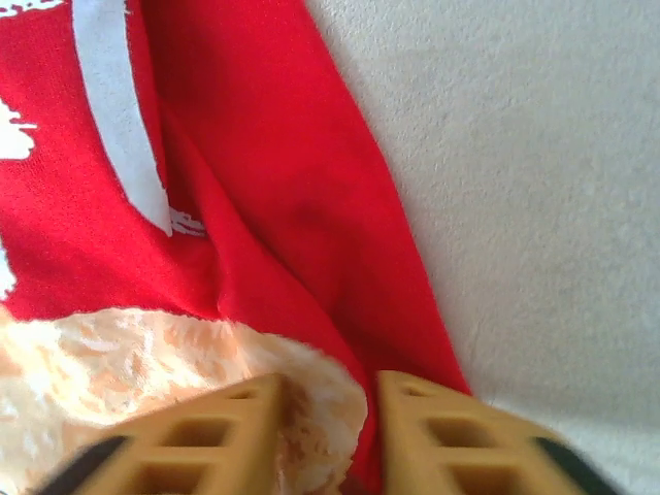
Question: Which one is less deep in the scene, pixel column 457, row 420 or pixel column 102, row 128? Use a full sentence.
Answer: Of pixel column 457, row 420 and pixel column 102, row 128, the shallower in depth is pixel column 457, row 420.

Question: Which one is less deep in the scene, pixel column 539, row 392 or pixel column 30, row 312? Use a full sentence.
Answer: Of pixel column 539, row 392 and pixel column 30, row 312, the shallower in depth is pixel column 539, row 392.

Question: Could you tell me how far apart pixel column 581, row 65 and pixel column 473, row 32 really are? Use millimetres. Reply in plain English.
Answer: Straight-line distance, pixel column 581, row 65 to pixel column 473, row 32: 19 millimetres.

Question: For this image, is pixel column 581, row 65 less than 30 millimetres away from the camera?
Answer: No.

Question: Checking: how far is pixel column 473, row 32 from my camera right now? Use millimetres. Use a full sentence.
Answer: Measured from the camera, pixel column 473, row 32 is 74 millimetres away.

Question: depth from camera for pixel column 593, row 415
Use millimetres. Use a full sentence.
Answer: In camera coordinates, pixel column 593, row 415 has a depth of 86 millimetres.

